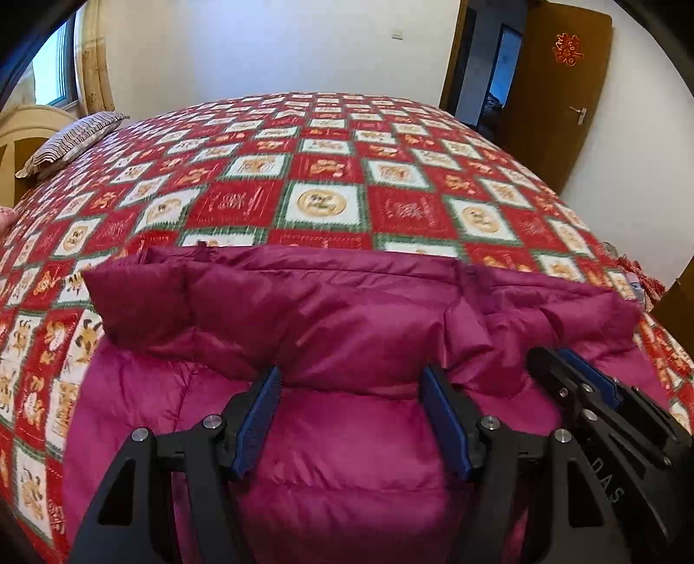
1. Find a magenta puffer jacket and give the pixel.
column 347, row 313
